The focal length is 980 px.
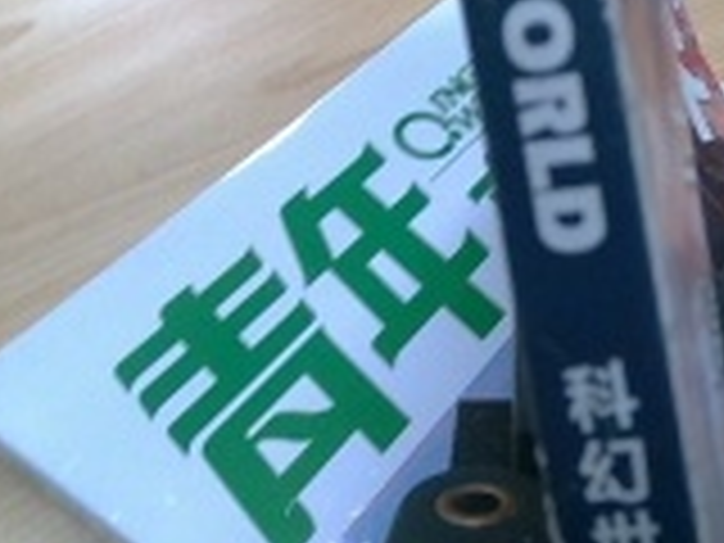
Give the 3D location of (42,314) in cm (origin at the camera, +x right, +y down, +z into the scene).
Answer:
(-6.6, 0.9, 22.3)

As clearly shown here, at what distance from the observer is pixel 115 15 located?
28.0 cm

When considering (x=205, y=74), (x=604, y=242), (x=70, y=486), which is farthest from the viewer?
(x=205, y=74)

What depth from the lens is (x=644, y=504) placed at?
0.160ft

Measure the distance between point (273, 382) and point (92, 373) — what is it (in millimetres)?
33

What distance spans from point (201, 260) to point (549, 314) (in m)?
0.170

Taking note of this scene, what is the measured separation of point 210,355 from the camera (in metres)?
0.199

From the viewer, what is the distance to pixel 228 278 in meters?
0.210

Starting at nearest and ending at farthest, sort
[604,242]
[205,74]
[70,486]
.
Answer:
[604,242], [70,486], [205,74]

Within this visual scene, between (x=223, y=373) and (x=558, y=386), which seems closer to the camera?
(x=558, y=386)

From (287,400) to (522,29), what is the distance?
0.154 metres

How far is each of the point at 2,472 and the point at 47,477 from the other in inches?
0.86

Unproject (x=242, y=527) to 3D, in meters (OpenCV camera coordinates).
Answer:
(-0.020, 0.046, 0.179)

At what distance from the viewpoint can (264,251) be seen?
215 millimetres

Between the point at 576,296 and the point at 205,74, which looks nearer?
the point at 576,296

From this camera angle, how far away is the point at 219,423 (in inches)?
7.51

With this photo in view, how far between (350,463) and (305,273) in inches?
1.76

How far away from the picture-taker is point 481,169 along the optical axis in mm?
233

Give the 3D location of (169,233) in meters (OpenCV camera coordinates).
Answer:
(-0.039, -0.008, 0.216)

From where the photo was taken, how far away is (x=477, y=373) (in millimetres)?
201

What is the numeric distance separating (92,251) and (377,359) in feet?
0.242

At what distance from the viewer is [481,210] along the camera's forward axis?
0.742ft
